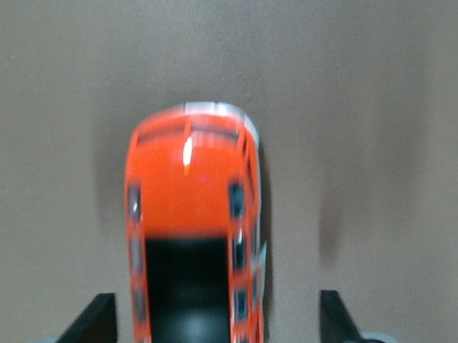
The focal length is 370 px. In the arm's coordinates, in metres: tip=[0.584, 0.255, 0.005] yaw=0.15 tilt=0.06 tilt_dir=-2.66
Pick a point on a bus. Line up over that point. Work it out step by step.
Bus: pixel (191, 245)
Going straight down, the gripper lands at: (219, 301)
Gap right in the picture ≈ -0.007 m
Gap up in the picture ≈ 0.034 m
Picture right, in the arm's axes = (cos(yaw), sin(yaw)) = (cos(0.15), sin(0.15)) = (0.989, 0.149)
Picture up, in the arm's axes = (-sin(yaw), cos(yaw)) = (-0.149, 0.989)
Move = gap right * picture right + gap up * picture up = -0.007 * (0.989, 0.149) + 0.034 * (-0.149, 0.989) = (-0.012, 0.033) m
New position = tip + move = (0.584, 0.255) + (-0.012, 0.033) = (0.572, 0.288) m
Length of the move = sqrt((-0.012)^2 + 0.033^2) = 0.035 m
Lined up before moving (within 0.02 m)? 0.035 >= 0.02, so no
